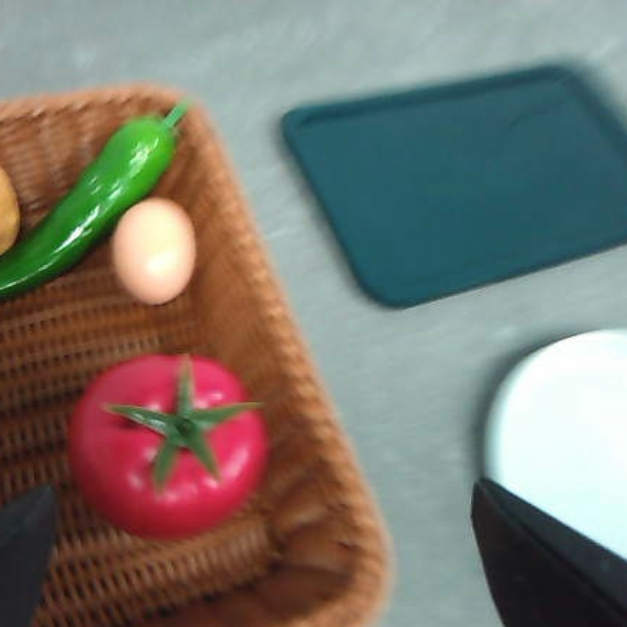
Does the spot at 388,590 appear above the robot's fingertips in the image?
no

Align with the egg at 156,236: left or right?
left

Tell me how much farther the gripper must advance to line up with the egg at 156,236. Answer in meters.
0.222m

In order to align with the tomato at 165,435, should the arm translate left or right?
left

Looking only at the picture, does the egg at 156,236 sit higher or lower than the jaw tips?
higher

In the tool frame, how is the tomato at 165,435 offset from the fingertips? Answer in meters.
left by 0.041m, then down by 0.053m, then forward by 0.123m

